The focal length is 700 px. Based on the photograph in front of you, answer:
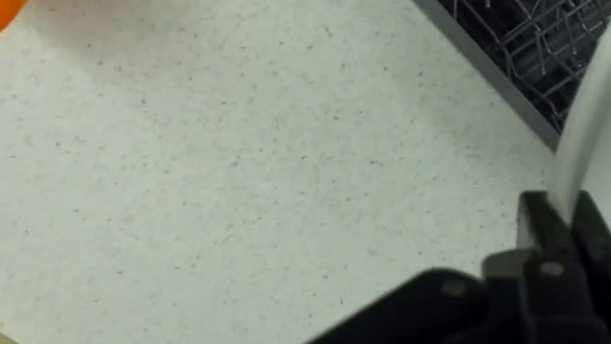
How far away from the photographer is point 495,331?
107 mm

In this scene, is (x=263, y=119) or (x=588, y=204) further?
(x=263, y=119)

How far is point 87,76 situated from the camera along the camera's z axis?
0.36 m

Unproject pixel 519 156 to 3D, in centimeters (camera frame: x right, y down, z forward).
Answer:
(10.8, -0.8, 34.4)

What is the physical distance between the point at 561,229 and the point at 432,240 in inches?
9.86

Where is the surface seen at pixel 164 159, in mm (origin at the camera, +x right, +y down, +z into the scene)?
(-73, -7, 387)

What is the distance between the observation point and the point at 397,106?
340mm

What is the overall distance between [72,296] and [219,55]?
0.21m

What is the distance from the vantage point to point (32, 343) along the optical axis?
0.50 metres

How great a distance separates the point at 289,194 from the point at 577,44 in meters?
0.36

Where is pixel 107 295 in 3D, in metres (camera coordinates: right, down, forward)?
(-0.119, 0.076, 0.461)

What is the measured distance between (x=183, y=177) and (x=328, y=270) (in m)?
0.10

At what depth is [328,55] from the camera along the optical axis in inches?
13.00

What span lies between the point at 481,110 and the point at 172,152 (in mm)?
162

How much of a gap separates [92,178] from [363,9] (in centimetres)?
18.2

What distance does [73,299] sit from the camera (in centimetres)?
46.7

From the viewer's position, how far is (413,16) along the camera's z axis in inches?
12.23

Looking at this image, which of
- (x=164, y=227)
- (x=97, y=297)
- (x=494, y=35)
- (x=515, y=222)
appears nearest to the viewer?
(x=515, y=222)

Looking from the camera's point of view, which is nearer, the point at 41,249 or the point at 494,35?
the point at 41,249

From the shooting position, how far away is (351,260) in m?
0.41

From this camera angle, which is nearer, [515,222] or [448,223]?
[515,222]

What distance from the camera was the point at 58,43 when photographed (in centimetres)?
35.4

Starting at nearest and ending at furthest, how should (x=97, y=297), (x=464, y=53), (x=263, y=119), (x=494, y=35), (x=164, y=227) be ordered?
(x=464, y=53) → (x=263, y=119) → (x=164, y=227) → (x=97, y=297) → (x=494, y=35)
